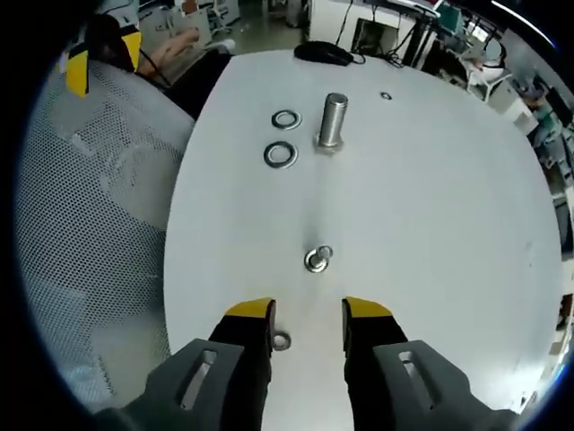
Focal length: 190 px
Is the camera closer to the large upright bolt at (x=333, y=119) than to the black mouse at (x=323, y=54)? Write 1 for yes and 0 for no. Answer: 1
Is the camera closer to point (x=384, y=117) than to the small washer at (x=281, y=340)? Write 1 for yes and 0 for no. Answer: 0
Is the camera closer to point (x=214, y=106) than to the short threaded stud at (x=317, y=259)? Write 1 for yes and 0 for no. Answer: 0
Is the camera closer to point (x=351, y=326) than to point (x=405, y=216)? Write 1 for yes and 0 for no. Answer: 1
